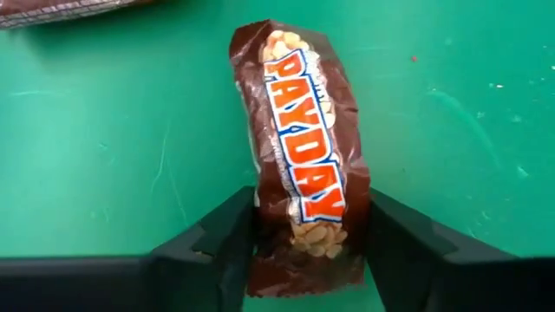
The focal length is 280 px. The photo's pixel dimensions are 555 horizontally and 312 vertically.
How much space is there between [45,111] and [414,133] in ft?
0.469

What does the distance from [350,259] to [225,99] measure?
72mm

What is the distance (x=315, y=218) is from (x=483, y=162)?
0.068 m

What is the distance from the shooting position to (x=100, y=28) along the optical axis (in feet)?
0.370

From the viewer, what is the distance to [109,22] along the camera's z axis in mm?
113

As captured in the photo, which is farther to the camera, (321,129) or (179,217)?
(179,217)

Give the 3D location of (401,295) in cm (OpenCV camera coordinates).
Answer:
(3.3, 3.8, 7.5)

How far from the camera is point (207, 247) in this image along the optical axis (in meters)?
0.062

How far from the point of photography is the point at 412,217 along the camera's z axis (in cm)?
7.8

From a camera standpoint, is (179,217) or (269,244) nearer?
(269,244)

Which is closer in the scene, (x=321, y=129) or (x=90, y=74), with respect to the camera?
(x=321, y=129)

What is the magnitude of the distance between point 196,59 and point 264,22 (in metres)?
0.033

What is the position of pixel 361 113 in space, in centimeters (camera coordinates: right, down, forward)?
(3.1, -1.6, 10.3)

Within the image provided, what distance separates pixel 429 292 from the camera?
6.3cm

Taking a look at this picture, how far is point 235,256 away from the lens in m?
0.076

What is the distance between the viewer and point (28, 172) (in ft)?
0.360

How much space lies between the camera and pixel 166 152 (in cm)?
10.7

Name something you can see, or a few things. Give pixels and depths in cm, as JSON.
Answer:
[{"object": "candy bar", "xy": [302, 156], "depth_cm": 8.1}]
